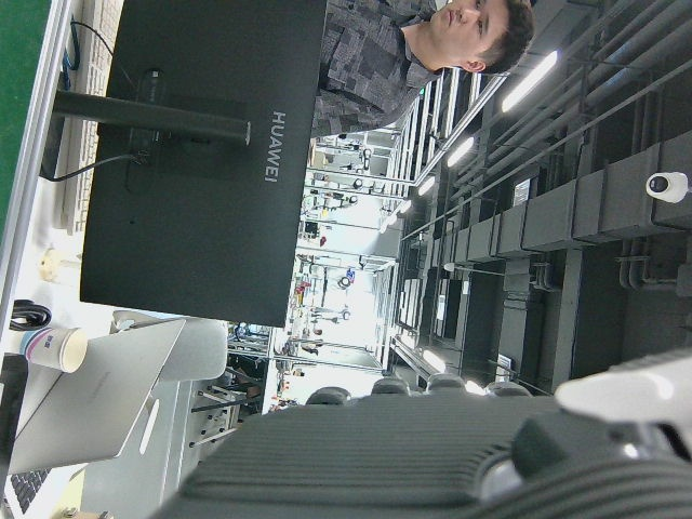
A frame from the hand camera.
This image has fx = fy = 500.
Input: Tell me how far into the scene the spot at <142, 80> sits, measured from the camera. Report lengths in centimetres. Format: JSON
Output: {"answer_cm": 75.5}
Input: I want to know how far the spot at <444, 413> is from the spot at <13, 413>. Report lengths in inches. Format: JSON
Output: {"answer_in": 31.5}
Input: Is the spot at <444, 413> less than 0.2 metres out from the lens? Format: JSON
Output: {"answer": true}
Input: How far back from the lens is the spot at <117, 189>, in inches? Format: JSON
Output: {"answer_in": 29.7}
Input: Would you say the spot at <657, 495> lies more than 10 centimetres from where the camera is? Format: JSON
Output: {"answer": false}
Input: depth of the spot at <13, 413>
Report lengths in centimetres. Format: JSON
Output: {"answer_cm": 70.7}
